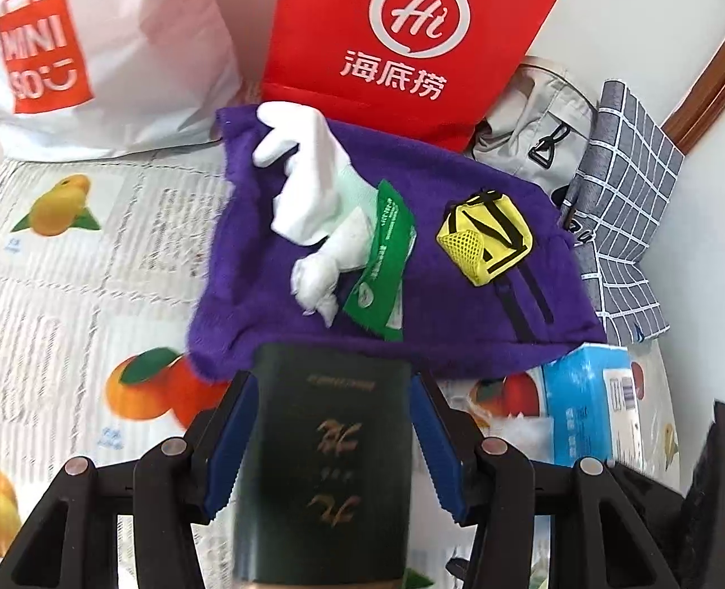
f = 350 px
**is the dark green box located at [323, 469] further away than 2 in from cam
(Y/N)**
Y.

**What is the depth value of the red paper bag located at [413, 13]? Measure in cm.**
Roughly 21.0 cm.

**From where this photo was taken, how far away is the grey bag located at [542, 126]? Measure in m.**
Roughly 0.335 m.

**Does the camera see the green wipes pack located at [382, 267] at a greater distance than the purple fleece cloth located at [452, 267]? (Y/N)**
N.

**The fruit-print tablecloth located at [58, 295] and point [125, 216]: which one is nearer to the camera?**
The fruit-print tablecloth located at [58, 295].

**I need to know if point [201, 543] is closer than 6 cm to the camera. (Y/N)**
N.

